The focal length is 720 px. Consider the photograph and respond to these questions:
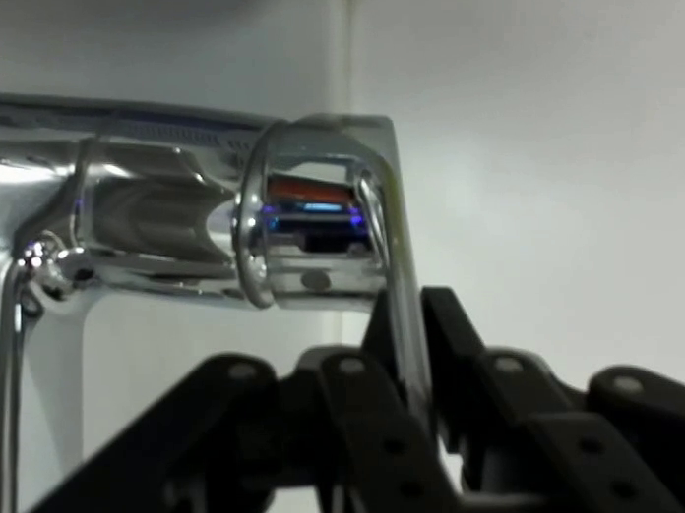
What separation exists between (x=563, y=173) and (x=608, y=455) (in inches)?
6.04

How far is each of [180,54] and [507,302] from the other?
144 millimetres

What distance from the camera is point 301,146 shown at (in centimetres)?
18.2

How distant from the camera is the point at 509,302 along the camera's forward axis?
0.260 meters

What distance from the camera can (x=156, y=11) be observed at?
9.64 inches

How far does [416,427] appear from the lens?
104 mm

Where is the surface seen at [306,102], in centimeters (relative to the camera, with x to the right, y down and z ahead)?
(-1.2, -5.2, 24.4)

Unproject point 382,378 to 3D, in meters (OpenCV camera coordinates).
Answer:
(0.007, 0.021, 0.124)

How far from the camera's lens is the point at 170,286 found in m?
0.187

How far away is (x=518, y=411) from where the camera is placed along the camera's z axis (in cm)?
11.6

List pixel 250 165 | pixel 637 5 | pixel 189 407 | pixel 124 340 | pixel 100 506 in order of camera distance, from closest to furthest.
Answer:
pixel 100 506 → pixel 189 407 → pixel 250 165 → pixel 637 5 → pixel 124 340

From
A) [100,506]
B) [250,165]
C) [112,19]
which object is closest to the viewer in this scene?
[100,506]

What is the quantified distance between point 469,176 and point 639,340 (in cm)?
7.9

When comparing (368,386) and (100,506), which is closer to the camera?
(100,506)

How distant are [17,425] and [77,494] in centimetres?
10.3

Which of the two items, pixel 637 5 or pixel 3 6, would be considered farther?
pixel 3 6

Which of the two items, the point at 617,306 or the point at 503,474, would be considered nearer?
the point at 503,474

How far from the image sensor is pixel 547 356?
0.864 ft

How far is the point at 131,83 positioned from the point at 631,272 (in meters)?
0.184

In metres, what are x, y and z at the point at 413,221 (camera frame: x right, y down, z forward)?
(0.025, -0.012, 0.257)

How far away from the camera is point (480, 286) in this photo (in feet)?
0.853

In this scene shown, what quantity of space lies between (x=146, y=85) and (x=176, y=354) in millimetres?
109

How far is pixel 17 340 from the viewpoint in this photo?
186mm
